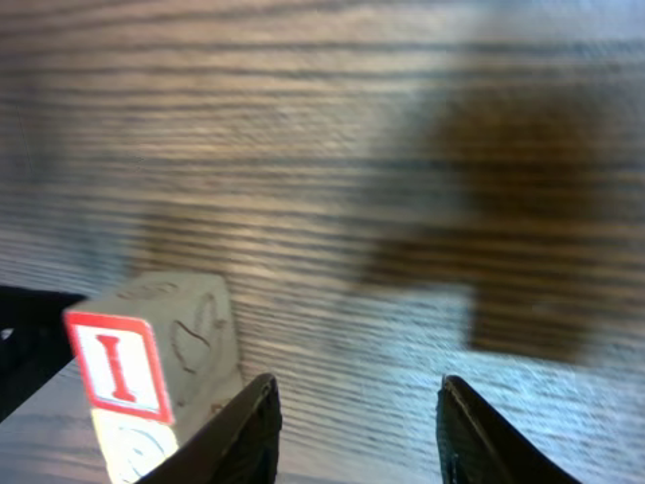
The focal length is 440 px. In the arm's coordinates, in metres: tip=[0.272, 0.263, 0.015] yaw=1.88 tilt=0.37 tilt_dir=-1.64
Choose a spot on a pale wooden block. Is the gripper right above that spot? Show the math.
Pale wooden block: at (152, 331)
Going straight down, the gripper lands at: (386, 345)
Gap right in the picture ≈ -0.051 m
Gap up in the picture ≈ 0.009 m
Picture right, in the arm's axes = (cos(yaw), sin(yaw)) = (cos(1.88), sin(1.88)) = (-0.304, 0.953)
Picture up, in the arm's axes = (-sin(yaw), cos(yaw)) = (-0.953, -0.304)
Move = gap right * picture right + gap up * picture up = -0.051 * (-0.304, 0.953) + 0.009 * (-0.953, -0.304) = (0.007, -0.051) m
New position = tip + move = (0.272, 0.263) + (0.007, -0.051) = (0.279, 0.212) m
Length of the move = sqrt(0.007^2 + (-0.051)^2) = 0.051 m
Lined up (within 0.02 m)? 0.051 >= 0.02, so no
